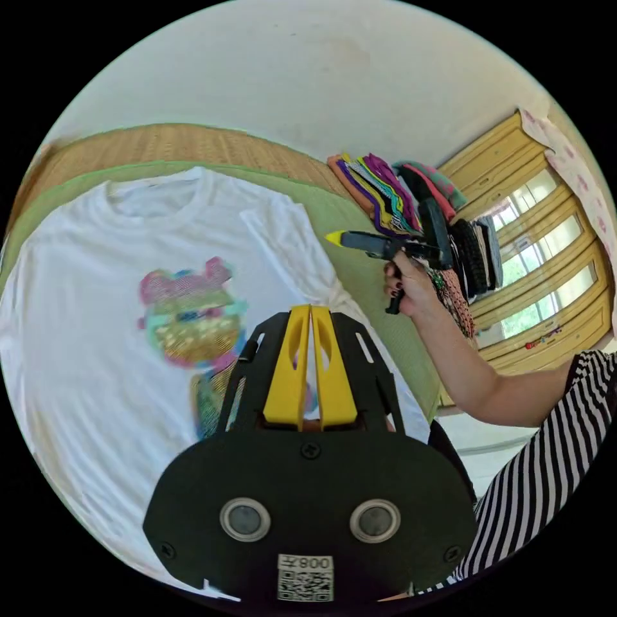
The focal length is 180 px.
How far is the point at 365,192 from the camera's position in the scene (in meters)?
0.614

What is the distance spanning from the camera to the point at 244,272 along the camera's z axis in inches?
9.18

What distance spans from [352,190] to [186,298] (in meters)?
0.742

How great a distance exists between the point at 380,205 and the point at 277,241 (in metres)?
0.536

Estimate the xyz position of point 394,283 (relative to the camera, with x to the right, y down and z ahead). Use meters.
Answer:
(0.126, -0.047, 0.264)

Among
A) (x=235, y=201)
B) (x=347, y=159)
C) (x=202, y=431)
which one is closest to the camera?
(x=202, y=431)

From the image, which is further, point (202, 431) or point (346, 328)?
point (202, 431)

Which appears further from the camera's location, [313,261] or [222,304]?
[313,261]

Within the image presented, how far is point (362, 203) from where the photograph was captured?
0.640 meters

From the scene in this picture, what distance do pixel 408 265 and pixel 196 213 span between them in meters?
0.322

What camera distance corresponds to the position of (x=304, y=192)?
1.411ft

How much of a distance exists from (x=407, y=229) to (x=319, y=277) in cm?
67.9

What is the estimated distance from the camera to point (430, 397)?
1.286 ft

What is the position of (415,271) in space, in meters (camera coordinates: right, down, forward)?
(0.150, -0.063, 0.238)

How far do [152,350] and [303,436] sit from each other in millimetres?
176

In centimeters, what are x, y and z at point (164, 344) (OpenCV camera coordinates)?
(-14.9, 3.0, 14.5)

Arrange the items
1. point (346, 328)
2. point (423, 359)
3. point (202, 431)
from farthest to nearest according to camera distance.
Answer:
point (423, 359) → point (202, 431) → point (346, 328)

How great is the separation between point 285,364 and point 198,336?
0.460ft

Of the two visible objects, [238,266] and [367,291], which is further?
[367,291]

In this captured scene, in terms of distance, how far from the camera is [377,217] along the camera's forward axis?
627mm

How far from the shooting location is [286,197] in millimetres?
353

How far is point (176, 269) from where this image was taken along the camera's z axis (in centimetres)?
17.7

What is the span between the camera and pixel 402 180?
832 millimetres
